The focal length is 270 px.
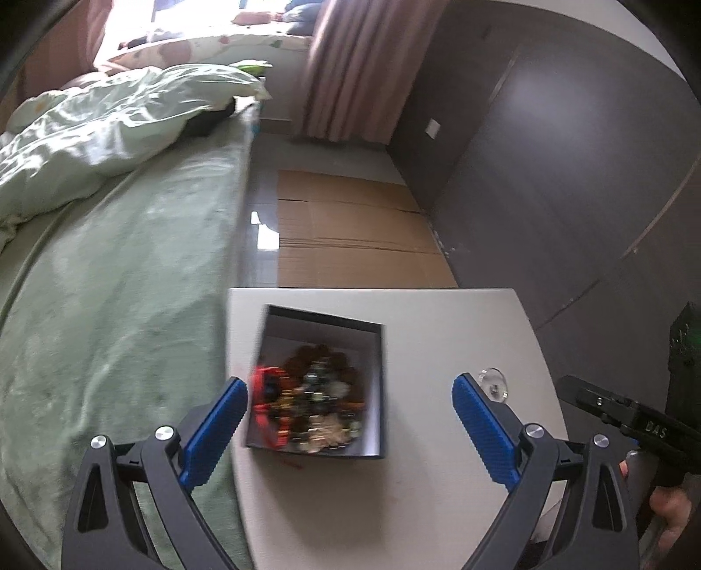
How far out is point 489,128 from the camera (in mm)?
768

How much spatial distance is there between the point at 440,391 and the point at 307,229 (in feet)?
2.782

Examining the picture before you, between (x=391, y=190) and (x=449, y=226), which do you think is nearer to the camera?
(x=449, y=226)

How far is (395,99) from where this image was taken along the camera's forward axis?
120.7 cm

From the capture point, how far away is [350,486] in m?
0.203

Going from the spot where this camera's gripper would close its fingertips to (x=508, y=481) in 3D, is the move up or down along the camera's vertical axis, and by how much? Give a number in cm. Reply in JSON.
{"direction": "down", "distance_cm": 1.9}

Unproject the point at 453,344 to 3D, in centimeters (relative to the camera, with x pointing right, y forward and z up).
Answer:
(13.1, 32.0, -5.6)

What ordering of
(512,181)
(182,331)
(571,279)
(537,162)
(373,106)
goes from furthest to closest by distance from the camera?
1. (373,106)
2. (512,181)
3. (537,162)
4. (571,279)
5. (182,331)

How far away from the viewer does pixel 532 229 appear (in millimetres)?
676

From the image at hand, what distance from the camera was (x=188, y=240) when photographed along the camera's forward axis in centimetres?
30.3

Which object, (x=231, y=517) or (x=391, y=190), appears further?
(x=391, y=190)

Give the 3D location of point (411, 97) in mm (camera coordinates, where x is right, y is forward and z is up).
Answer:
(355, 1216, 1180)

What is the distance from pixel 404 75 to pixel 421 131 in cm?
37.8

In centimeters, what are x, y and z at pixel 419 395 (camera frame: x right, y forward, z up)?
(7.5, 27.3, -10.3)

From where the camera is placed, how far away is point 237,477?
7.07 inches

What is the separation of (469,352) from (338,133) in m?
1.450

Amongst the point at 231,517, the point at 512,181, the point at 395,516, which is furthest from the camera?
the point at 512,181

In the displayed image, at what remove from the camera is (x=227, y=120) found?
1.658 ft

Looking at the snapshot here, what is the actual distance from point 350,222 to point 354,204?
0.125 meters

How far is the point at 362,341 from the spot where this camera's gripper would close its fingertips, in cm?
11.8

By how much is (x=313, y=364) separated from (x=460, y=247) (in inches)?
37.94

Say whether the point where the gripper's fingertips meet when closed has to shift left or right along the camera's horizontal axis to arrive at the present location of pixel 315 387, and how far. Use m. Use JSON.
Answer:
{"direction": "left", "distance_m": 0.029}

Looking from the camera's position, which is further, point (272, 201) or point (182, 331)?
point (272, 201)

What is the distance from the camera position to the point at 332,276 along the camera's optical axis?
90.4 cm

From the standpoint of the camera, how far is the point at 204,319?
259 mm

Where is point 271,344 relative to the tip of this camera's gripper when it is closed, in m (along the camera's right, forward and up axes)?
(-0.073, 0.110, -0.006)

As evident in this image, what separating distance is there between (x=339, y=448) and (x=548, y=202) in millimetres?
834
